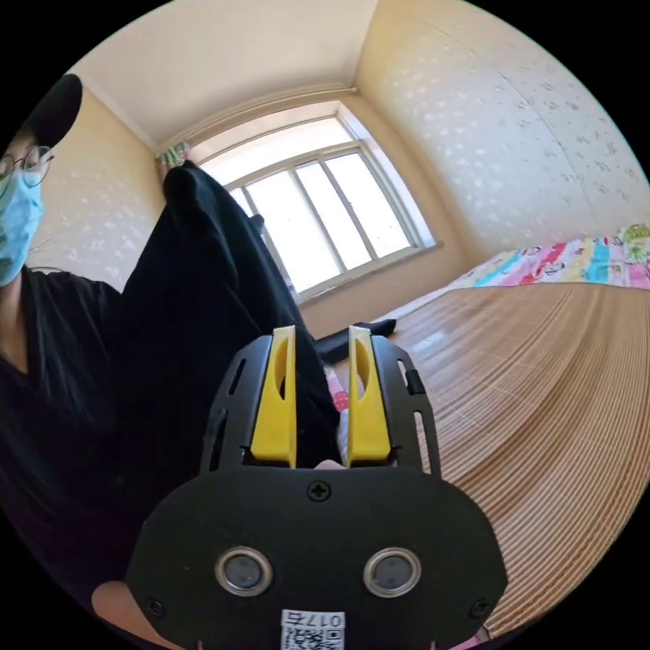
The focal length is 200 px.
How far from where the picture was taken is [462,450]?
0.273 meters

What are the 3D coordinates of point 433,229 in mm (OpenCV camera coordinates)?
(1116, -980, 1797)

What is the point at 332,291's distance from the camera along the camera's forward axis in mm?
1851

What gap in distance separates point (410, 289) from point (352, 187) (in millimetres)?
1284

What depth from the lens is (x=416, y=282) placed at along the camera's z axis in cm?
182.4

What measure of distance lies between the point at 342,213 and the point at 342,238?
0.918 ft

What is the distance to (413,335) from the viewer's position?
895mm

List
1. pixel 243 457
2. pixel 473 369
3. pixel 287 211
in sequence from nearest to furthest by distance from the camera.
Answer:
pixel 243 457, pixel 473 369, pixel 287 211

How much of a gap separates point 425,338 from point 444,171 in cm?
186.1

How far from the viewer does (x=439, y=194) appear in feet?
5.654

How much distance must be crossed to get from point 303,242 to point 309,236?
0.296ft

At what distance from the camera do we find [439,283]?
5.968ft

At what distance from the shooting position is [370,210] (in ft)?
6.503

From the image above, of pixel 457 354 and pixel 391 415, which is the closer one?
pixel 391 415

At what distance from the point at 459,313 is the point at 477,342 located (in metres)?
0.327

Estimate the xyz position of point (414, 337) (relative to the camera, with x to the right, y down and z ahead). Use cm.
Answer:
(41.0, 5.3, 88.2)

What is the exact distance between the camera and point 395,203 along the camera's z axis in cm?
195.7

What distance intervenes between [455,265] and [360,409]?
2281 millimetres

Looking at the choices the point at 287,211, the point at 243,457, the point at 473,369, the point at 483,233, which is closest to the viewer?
the point at 243,457

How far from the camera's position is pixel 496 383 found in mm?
366

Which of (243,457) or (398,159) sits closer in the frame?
(243,457)

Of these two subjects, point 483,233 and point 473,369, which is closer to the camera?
point 473,369

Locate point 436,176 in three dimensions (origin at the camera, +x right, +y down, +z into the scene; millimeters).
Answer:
(1150, -1544, 1602)
